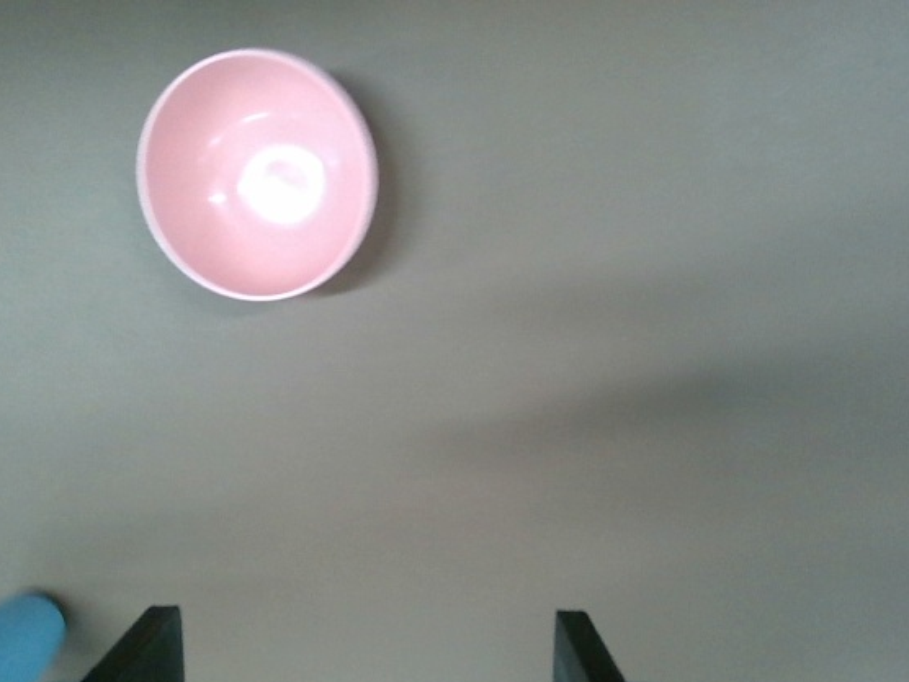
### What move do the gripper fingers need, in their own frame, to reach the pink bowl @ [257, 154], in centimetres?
That's 8.5 cm to the left, 18.1 cm up and 25.0 cm forward.

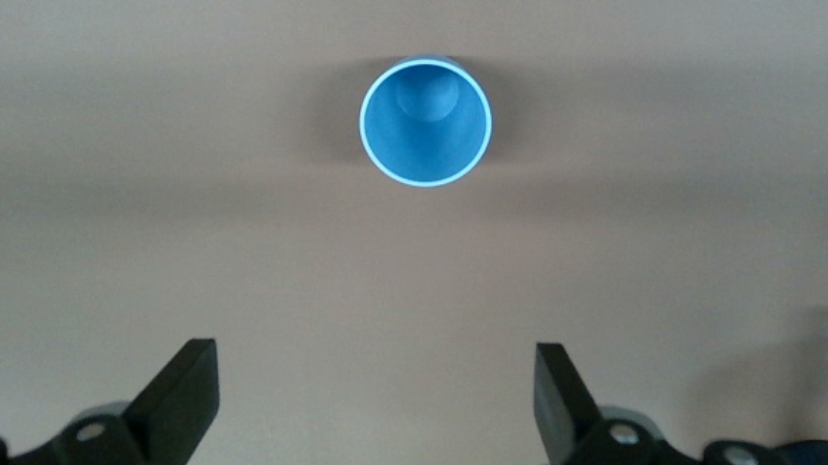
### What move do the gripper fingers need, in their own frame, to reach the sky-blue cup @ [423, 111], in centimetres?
That's 1.9 cm to the right, 6.6 cm up and 27.2 cm forward.

